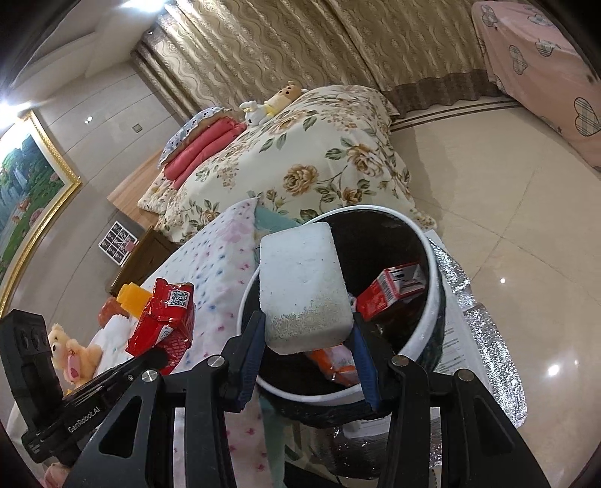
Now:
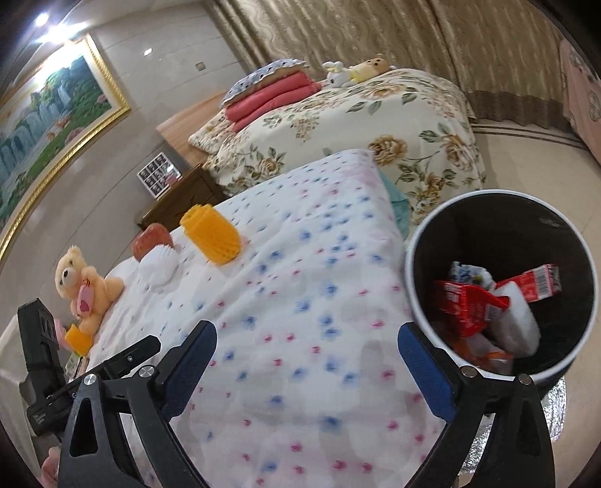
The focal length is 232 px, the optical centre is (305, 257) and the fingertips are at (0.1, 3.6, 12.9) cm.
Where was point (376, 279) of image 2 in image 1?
[211, 323]
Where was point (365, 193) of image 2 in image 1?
[223, 251]
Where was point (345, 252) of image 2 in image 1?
[201, 305]
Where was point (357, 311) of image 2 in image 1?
[198, 347]
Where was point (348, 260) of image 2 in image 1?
[198, 312]
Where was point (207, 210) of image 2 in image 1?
[130, 287]
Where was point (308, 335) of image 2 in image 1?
[180, 366]
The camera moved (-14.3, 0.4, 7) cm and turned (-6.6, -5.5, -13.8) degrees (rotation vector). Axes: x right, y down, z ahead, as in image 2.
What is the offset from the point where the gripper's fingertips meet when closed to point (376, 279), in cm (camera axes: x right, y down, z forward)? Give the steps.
Same point in image 1: (211, 323)
Lens distortion: too large to triangulate
Depth ≈ 16.7 cm
Right of the camera ≈ 5.3 cm
Down from the camera ≈ 1.7 cm
From the fingertips = (right, down, depth) − fingertips = (5.3, 1.7, 16.7) − (0.1, 3.6, 12.9) = (5.2, -1.9, 3.8) cm
Would the fingertips close on that exact spot? no
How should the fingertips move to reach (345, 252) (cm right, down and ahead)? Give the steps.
Same point in image 1: (201, 305)
Lens distortion: too large to triangulate
Depth ≈ 20.2 cm
Right of the camera = (x − centre x) × depth / focal length = (345 − 305) × 20.2 / 232 = 3.5 cm
Down from the camera = (y − centre y) × depth / focal length = (252 − 257) × 20.2 / 232 = -0.4 cm
From the fingertips = (right, down, depth) − fingertips = (3.5, -0.4, 20.2) − (0.1, 3.6, 12.9) = (3.4, -4.0, 7.3) cm
Would the fingertips close on that exact spot? no
